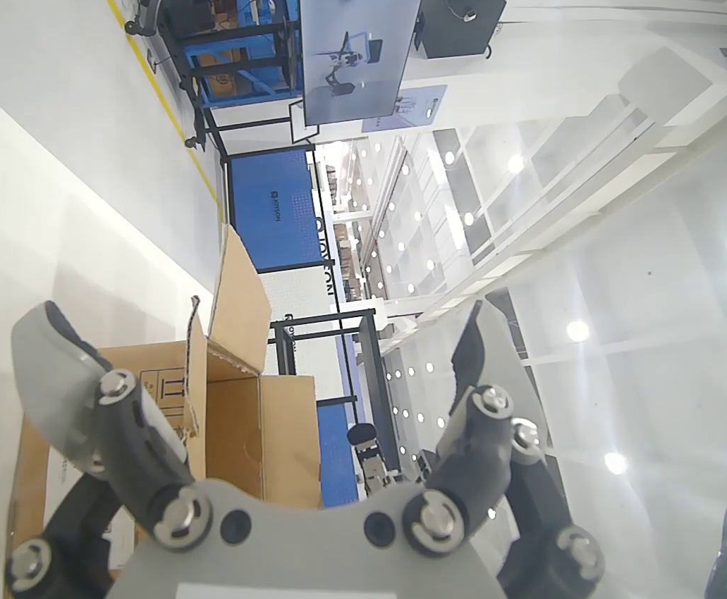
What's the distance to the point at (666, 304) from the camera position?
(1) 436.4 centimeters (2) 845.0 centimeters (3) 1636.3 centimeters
1
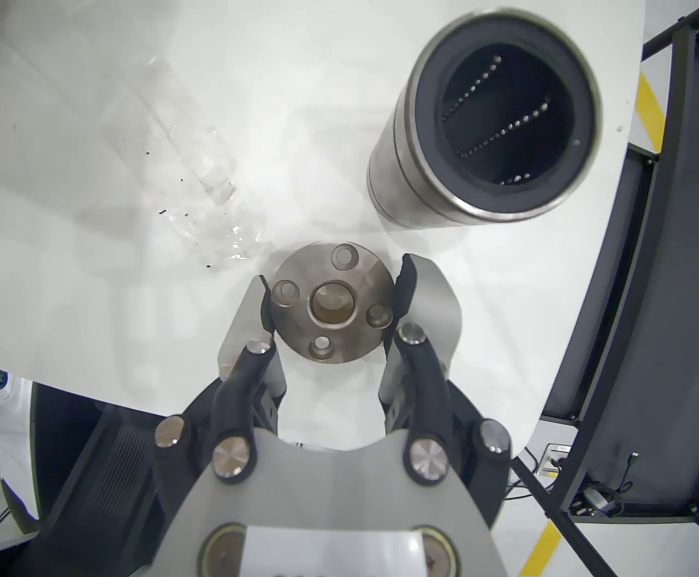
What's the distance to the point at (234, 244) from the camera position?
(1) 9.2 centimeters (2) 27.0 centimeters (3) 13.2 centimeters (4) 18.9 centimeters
3
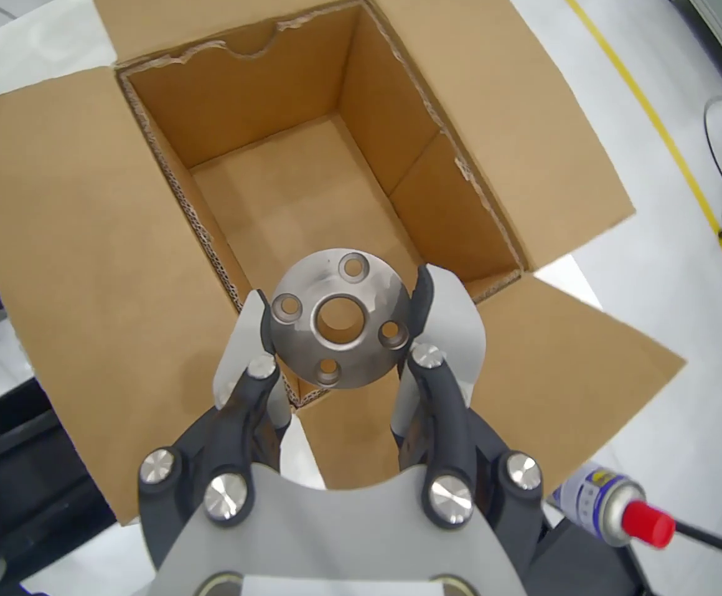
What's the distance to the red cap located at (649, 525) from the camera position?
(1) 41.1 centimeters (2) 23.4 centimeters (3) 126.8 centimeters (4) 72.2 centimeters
2
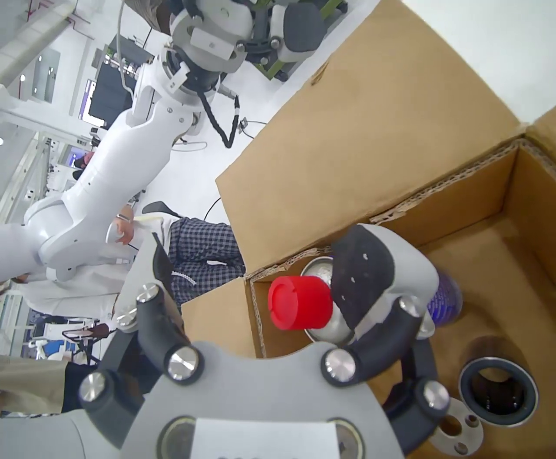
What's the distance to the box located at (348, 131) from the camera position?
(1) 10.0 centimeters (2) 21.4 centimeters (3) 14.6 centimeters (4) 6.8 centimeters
3
